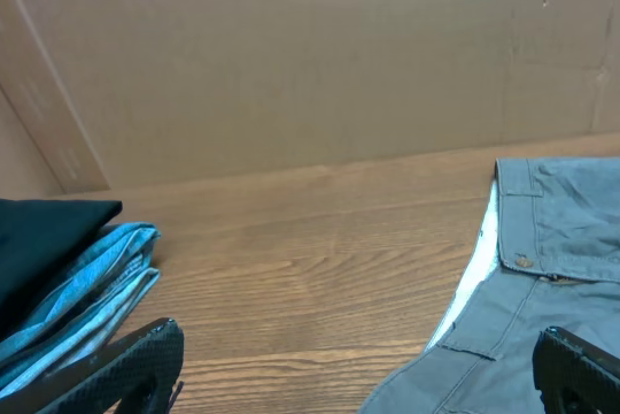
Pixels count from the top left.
(1) If you stood in front of the camera looking at it, would the black garment at <45, 230> be on your right?
Solution: yes
(2) If this photo were placed immediately to the right of another photo, would the black garment at <45, 230> be closer to the join than to this photo's outer edge?
Solution: yes
